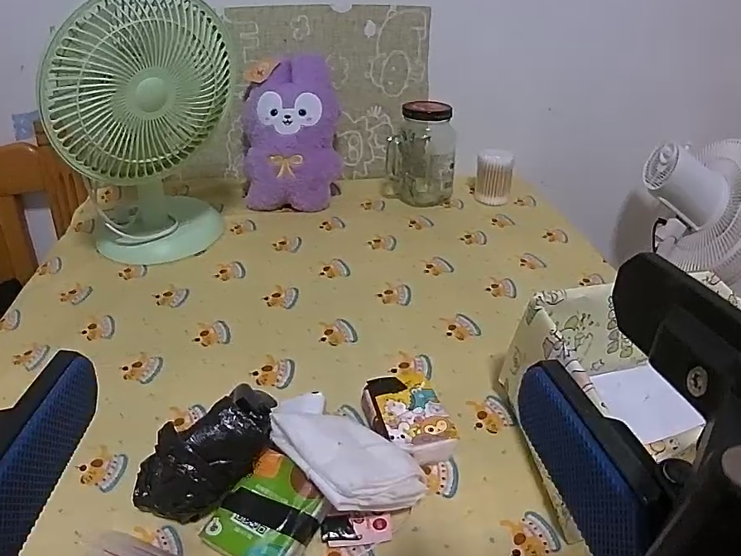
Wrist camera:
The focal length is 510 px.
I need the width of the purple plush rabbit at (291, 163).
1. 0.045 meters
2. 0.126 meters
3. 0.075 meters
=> 2.
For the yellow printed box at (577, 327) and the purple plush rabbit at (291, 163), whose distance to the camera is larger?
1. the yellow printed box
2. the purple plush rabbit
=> 2.
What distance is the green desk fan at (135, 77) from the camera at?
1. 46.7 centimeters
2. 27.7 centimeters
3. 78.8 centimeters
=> 1.
